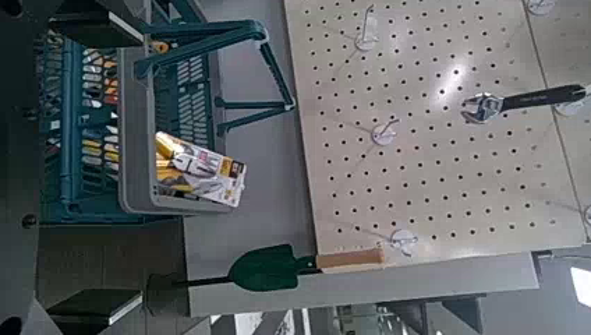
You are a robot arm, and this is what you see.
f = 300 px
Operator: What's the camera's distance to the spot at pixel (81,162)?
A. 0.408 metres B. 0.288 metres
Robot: B. 0.288 metres
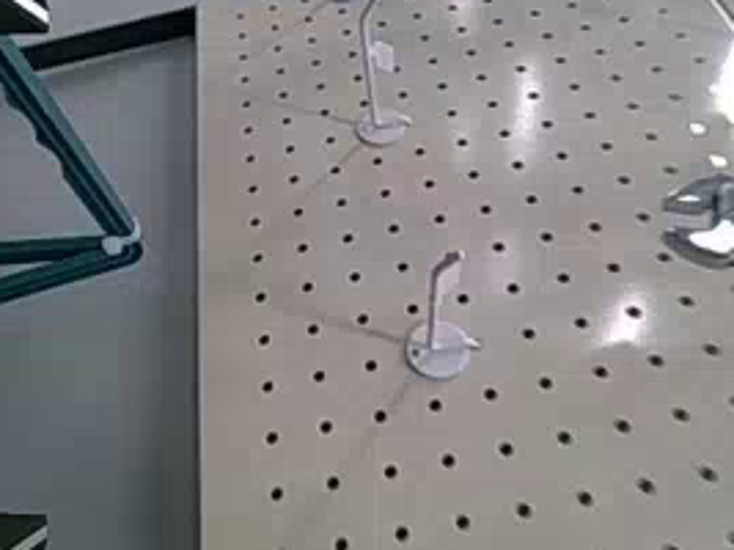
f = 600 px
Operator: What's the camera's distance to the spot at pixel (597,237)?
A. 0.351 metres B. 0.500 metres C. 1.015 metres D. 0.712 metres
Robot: A. 0.351 metres
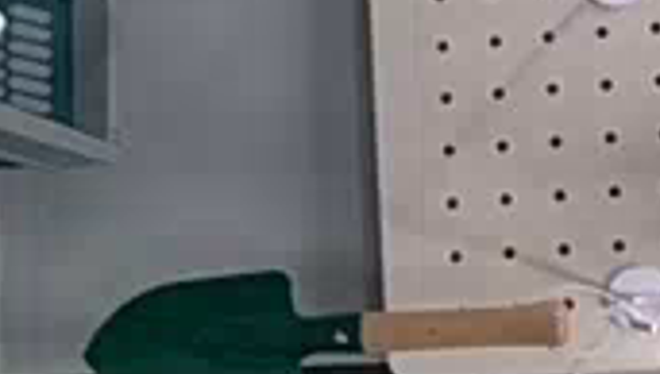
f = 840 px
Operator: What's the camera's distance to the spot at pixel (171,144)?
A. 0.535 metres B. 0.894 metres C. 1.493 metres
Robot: A. 0.535 metres
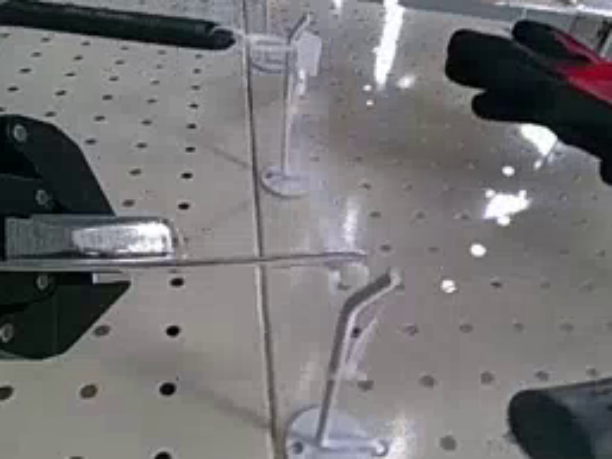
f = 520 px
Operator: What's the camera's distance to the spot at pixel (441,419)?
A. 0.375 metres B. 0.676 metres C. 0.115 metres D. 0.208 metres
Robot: D. 0.208 metres
